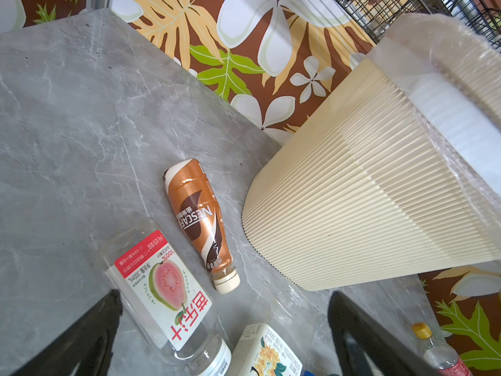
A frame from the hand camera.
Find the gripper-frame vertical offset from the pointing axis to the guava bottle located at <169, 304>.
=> Down by 0.088 m.
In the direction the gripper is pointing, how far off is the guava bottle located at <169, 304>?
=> Approximately 0.063 m.
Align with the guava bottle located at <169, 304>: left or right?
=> Left.
